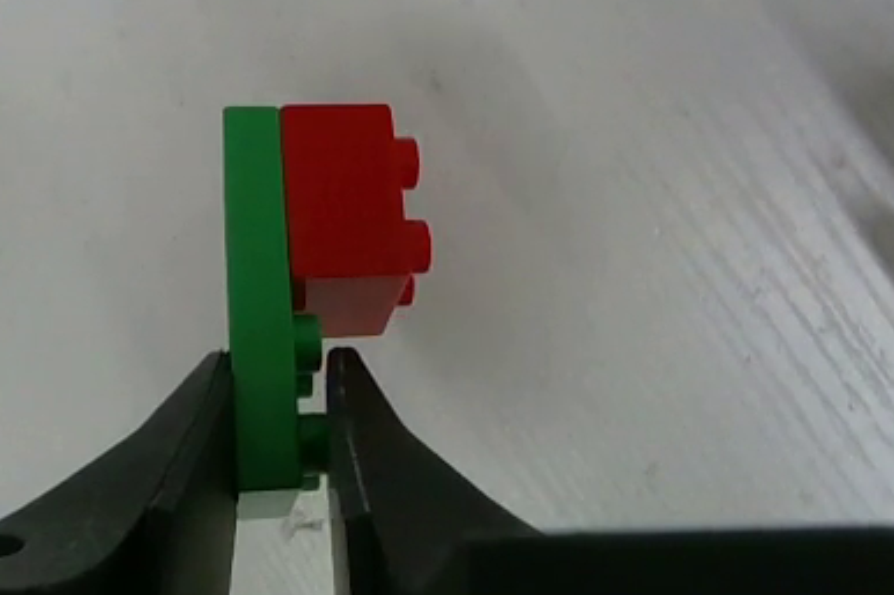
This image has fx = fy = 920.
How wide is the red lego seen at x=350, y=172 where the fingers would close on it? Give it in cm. 1.8 cm
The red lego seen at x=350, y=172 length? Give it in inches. 1.5 in
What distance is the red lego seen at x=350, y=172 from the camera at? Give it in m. 0.142 m
